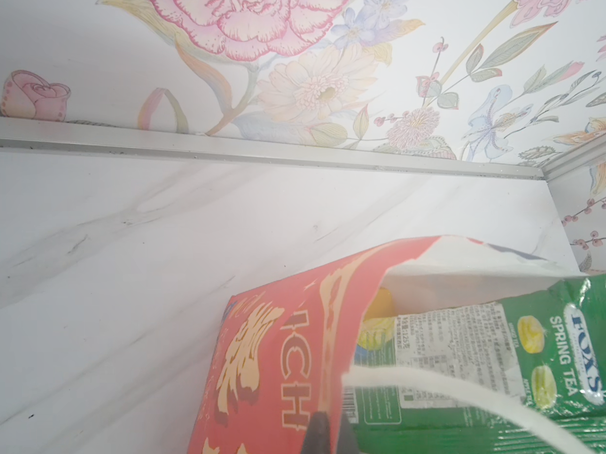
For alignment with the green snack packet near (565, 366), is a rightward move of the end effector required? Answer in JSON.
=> {"result": true}
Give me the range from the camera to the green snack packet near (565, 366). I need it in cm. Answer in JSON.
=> {"result_cm": 16.4}
